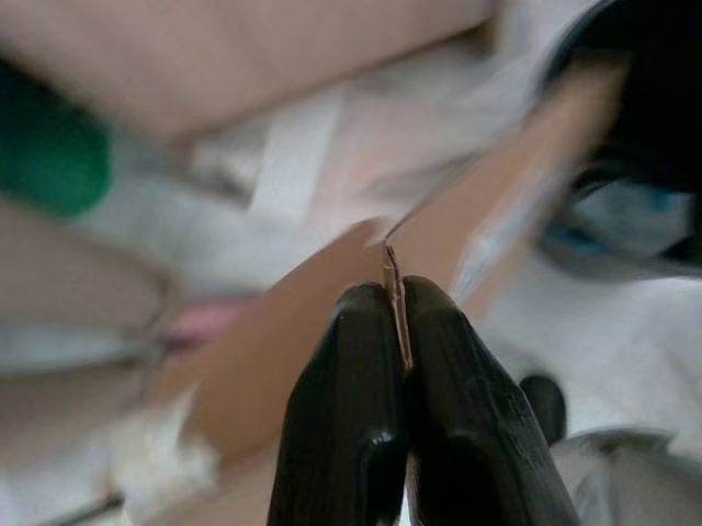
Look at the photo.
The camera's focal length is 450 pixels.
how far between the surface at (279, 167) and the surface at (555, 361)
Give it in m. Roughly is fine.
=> My estimate is 0.55 metres.
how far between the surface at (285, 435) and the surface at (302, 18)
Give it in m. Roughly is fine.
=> My estimate is 0.60 metres.
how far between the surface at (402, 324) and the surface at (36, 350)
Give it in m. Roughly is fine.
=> My estimate is 0.85 metres.
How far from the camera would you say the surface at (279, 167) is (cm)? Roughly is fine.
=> I'd estimate 79 centimetres.
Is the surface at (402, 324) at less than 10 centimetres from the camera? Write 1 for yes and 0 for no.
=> 1
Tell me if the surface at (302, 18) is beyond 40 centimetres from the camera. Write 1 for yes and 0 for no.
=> 1
